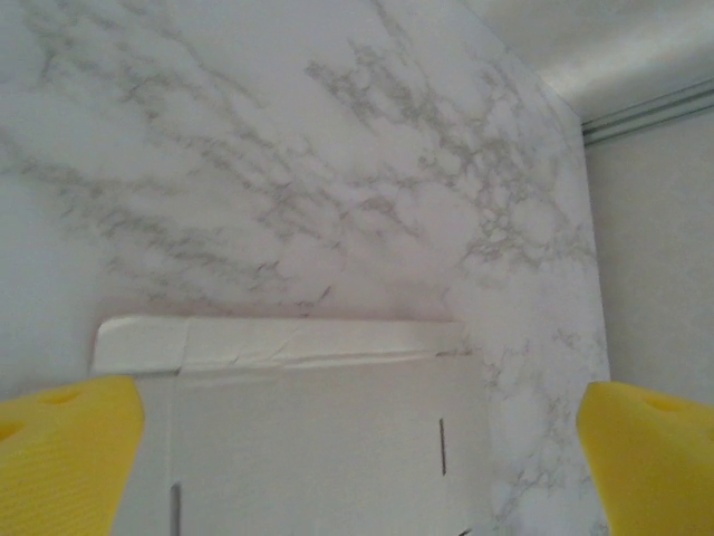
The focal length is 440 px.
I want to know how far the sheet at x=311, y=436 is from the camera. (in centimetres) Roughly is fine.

24 cm.

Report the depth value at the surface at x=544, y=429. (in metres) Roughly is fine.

0.45 m.

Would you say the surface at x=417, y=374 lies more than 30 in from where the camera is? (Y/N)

N.

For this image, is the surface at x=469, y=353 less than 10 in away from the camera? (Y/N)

N.

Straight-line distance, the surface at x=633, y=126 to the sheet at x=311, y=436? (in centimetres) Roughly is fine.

70 cm.

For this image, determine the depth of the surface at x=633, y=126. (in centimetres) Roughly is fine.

67 cm.

